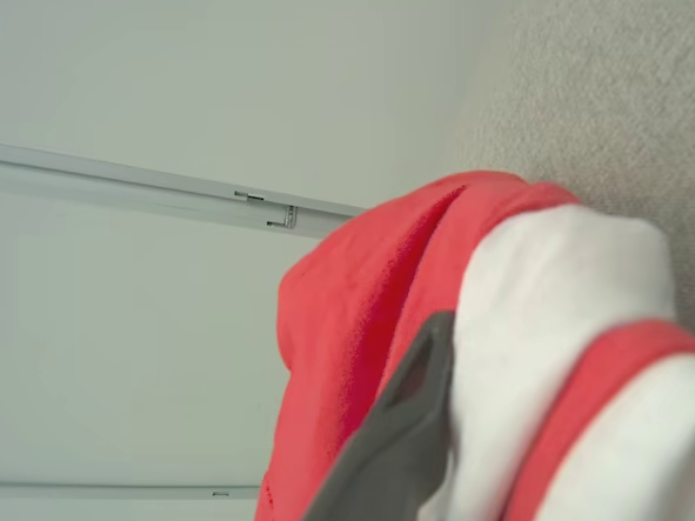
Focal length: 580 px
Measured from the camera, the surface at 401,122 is 66.6 centimetres away.
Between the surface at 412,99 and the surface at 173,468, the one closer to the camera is the surface at 412,99.
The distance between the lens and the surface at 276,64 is 62.5 centimetres.
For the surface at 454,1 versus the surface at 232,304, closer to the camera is the surface at 454,1.
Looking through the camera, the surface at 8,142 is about 70.7 centimetres away.
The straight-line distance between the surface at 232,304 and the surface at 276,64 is 39.5 centimetres.
